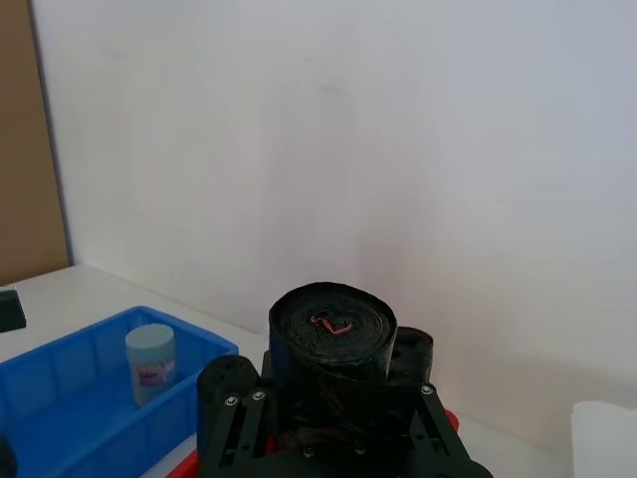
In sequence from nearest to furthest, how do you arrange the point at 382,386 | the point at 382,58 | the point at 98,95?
the point at 382,386
the point at 382,58
the point at 98,95

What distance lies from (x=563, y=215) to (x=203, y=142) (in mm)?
448

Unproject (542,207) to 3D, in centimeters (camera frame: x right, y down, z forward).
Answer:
(20.8, -2.9, 35.9)

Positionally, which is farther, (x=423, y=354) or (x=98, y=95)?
(x=98, y=95)

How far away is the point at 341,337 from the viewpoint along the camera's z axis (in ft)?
0.417

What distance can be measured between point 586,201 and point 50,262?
865 millimetres

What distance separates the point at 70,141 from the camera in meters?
0.702

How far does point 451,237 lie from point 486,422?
0.717 feet

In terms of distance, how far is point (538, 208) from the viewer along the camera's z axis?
361mm

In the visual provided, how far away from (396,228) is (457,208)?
0.230 feet

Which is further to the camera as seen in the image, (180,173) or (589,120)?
(180,173)

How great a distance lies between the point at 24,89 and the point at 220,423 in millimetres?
770

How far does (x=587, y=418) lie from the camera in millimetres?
302

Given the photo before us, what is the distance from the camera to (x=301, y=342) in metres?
0.124

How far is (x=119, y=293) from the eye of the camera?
685mm

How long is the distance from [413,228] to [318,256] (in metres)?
0.131

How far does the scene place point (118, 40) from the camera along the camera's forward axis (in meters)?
0.581

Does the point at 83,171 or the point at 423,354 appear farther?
the point at 83,171

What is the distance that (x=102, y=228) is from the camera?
73.2 cm

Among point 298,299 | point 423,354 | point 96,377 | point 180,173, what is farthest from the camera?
point 180,173

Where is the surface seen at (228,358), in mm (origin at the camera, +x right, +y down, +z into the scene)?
(-54, 72, 239)

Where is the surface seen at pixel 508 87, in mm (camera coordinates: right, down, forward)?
(172, -137, 350)

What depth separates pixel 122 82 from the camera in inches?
23.61
